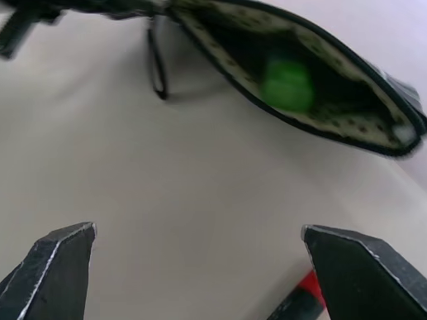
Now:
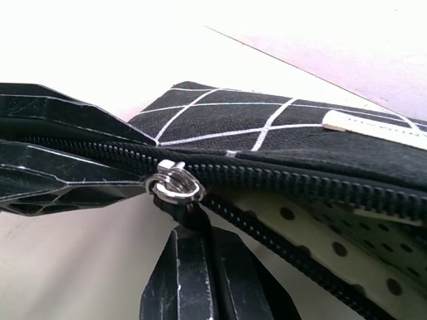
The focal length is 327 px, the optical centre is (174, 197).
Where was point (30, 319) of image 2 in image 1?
[24, 127]
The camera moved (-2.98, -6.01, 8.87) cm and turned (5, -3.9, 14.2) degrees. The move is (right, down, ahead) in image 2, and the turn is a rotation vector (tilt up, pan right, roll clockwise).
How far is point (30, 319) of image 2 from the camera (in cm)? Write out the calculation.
Match in image 1: (24, 127)
Lens distortion: small
With the camera's turn undone = (24, 127) rotated by (-5, 3.9, -14.2) degrees = (43, 192)
Parallax in y = 192 − 319 = -127 px
Pixels from centre = 192 − 197 = -5 px
Depth = (focal length × move down − pixels from centre × move ahead) / parallax = (327 × (-6.01) − (-5) × 8.87) / (-127) = (-1965.27 − (-44.35)) / (-127) = -1920.92 / (-127) = 15.1 cm
